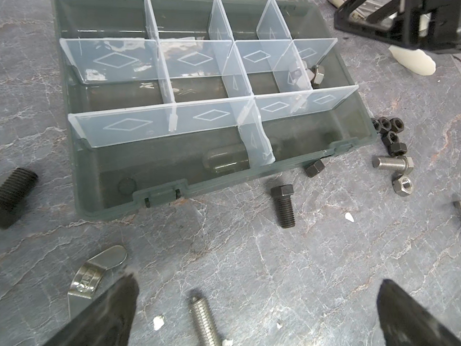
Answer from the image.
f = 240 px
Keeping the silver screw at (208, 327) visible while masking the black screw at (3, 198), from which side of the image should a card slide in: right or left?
left
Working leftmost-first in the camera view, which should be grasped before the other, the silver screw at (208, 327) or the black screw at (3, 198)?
the black screw
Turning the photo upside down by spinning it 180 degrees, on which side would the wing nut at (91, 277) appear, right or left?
right
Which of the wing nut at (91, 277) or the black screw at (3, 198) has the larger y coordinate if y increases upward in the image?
the black screw
